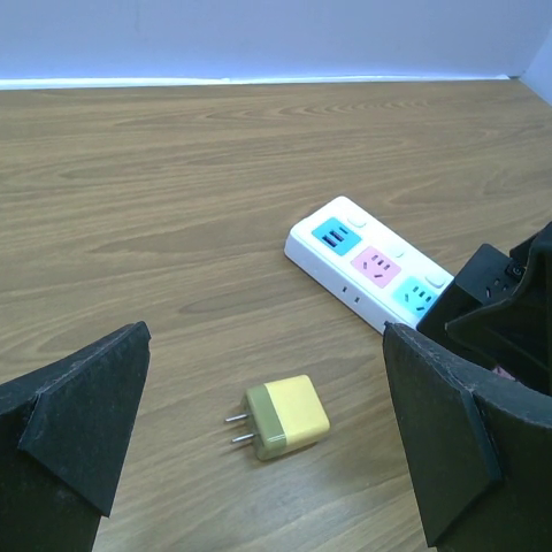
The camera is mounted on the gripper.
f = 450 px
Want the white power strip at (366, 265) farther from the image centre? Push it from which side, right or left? Left.
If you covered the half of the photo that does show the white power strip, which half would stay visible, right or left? Left.
